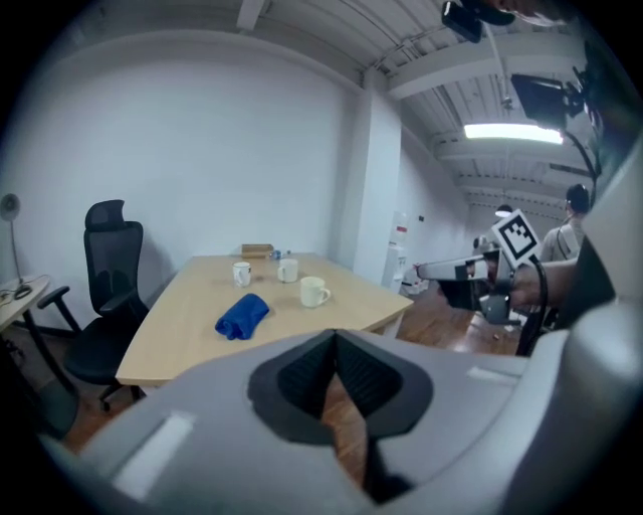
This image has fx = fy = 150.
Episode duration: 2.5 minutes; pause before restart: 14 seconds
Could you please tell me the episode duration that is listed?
2.5 minutes
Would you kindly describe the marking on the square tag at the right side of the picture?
A black-and-white blocky marker pattern.
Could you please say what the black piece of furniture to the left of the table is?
It is an office chair with armrests.
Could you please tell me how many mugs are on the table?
There are three mugs on the table.
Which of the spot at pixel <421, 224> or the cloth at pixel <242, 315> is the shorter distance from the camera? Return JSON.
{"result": "cloth at pixel <242, 315>"}
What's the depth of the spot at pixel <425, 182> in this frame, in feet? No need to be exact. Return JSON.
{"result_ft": 7}
